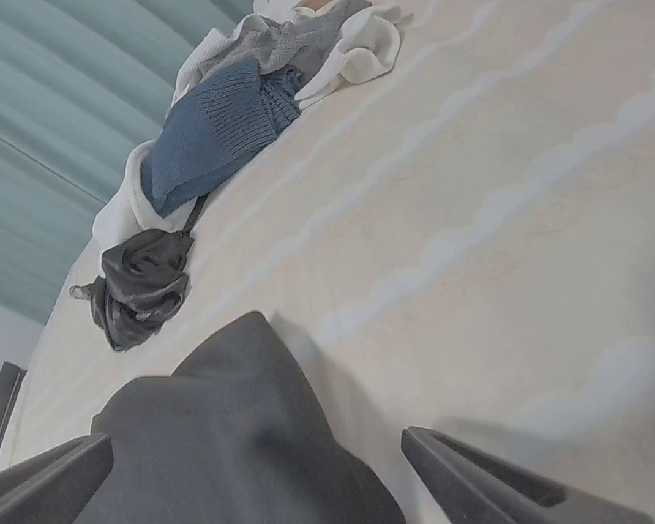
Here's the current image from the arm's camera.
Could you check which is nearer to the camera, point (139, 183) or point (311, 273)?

Point (311, 273)

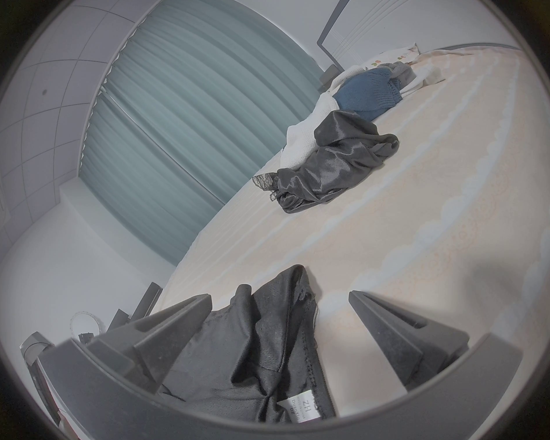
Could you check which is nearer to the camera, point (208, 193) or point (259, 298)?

Point (259, 298)

